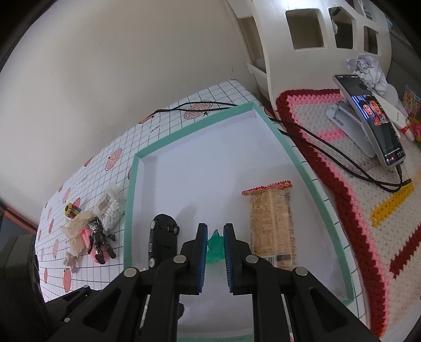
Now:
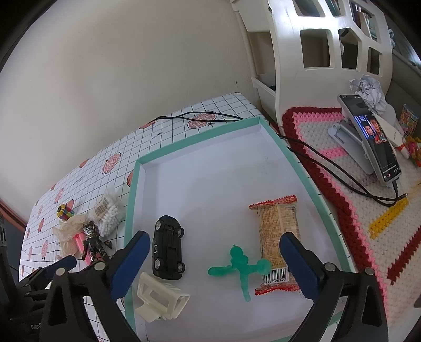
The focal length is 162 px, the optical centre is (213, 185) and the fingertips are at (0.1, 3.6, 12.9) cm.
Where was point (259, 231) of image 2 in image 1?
[250, 217]
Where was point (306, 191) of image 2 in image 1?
[300, 177]
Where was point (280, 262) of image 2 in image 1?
[268, 250]
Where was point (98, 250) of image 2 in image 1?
[102, 243]
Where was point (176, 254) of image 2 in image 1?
[170, 251]
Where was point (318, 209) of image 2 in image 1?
[313, 195]
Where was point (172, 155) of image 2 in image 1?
[169, 147]
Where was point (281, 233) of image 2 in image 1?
[272, 220]
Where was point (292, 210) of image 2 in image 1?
[285, 196]
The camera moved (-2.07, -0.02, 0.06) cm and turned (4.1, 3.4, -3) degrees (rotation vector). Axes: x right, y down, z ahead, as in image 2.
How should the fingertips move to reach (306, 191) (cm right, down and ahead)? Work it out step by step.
In image 1: (300, 177)
Lens distortion: too large to triangulate
Depth by eye ~ 16.4 cm
Right of the camera ~ 10.7 cm
Down from the camera ~ 0.7 cm
Offset = (right, down, depth) - fingertips = (10.7, 0.7, 16.4) - (0.1, 3.6, 12.9) = (10.6, -2.9, 3.5) cm
Between the fingers? no
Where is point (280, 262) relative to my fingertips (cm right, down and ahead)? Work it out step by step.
In image 1: (268, 250)
Lens distortion: too large to triangulate
Depth by eye ~ 12.2 cm
Right of the camera ~ 5.8 cm
Down from the camera ~ 6.7 cm
Offset = (right, down, depth) - fingertips = (5.8, 6.7, 12.2) - (0.1, 3.6, 12.9) = (5.7, 3.1, -0.7) cm
Between the fingers? no
